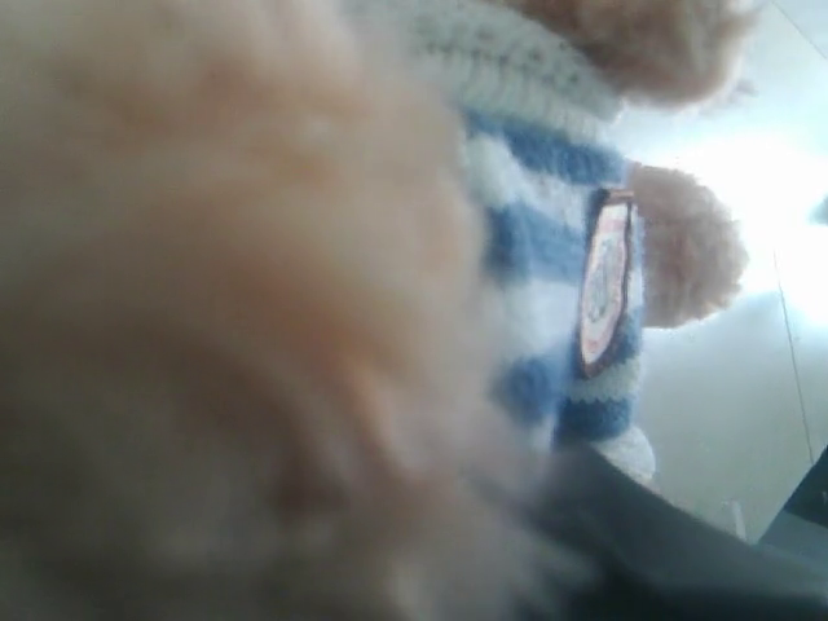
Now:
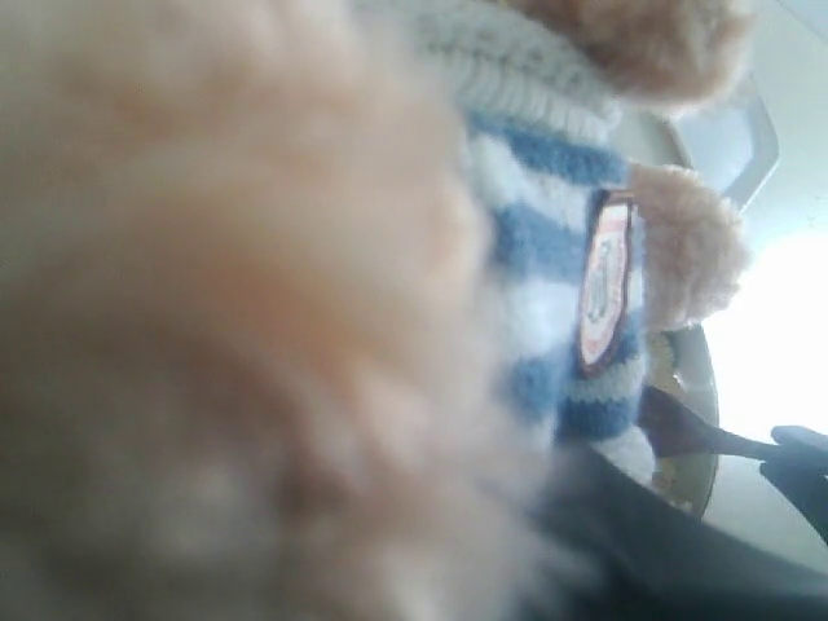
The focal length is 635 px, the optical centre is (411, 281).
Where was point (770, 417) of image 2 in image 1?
hidden
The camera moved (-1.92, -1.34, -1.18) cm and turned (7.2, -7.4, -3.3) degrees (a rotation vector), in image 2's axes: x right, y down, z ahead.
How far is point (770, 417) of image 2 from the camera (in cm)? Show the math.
Match in image 1: hidden, so can't triangulate
Estimated depth ~ 48.5 cm
